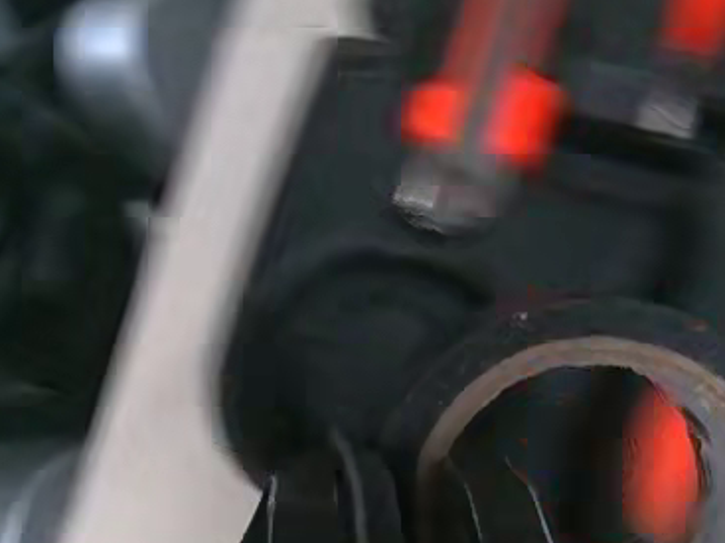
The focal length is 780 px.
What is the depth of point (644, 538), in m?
0.14
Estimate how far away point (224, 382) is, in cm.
16.4
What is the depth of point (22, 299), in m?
0.30
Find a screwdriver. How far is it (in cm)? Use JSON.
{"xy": [481, 123], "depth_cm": 17.2}
